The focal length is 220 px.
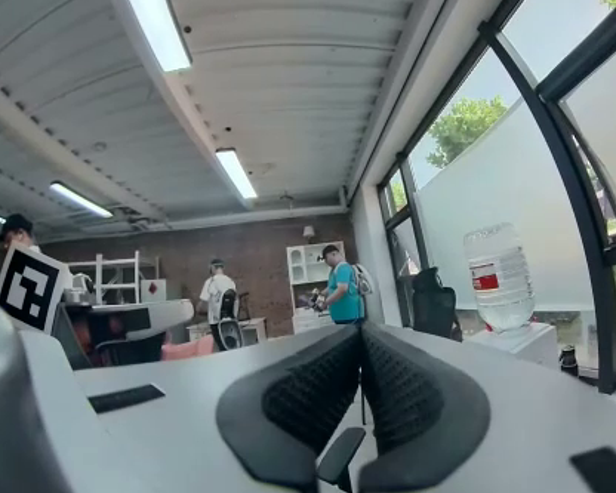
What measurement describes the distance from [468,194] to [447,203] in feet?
1.06

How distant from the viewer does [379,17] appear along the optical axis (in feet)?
3.87

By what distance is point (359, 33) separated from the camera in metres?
1.35

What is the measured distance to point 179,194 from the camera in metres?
4.19

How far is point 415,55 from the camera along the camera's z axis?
1319 mm

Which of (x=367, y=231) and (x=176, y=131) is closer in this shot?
(x=176, y=131)

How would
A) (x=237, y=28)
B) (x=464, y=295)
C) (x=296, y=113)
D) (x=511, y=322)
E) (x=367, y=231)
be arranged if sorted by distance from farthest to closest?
(x=367, y=231) > (x=296, y=113) > (x=464, y=295) > (x=237, y=28) > (x=511, y=322)

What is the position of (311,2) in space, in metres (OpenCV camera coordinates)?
(-0.081, -1.798, 1.106)

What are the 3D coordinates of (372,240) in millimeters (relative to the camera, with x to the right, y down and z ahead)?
(1079, -85, 3680)

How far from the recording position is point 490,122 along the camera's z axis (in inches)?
45.53

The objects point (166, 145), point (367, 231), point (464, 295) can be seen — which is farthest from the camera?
point (367, 231)

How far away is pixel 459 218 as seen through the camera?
177.2cm

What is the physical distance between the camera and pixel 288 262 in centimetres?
478.9

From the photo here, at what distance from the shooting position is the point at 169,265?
4.88 metres

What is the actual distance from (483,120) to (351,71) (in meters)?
1.36

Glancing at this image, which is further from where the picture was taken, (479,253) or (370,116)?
(370,116)

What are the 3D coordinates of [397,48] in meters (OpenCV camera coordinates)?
(0.729, -1.770, 1.414)

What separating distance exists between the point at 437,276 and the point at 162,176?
13.815 feet

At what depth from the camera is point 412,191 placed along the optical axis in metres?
2.54

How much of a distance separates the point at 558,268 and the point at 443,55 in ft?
5.97

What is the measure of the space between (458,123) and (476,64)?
0.56m

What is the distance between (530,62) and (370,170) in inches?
104.84
